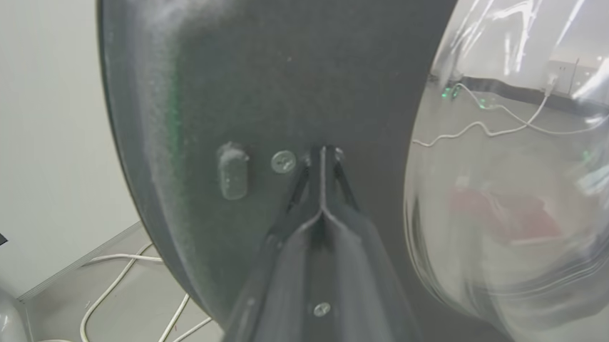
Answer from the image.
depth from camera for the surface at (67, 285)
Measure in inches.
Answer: About 35.0 inches.
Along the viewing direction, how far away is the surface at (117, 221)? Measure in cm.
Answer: Around 85.3 centimeters.
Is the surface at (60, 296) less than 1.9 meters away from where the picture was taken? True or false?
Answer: true
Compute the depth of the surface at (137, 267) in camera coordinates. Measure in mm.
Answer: Approximately 893 millimeters.
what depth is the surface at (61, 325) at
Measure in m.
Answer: It's 0.797 meters away.
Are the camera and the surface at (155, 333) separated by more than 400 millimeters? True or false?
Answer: true
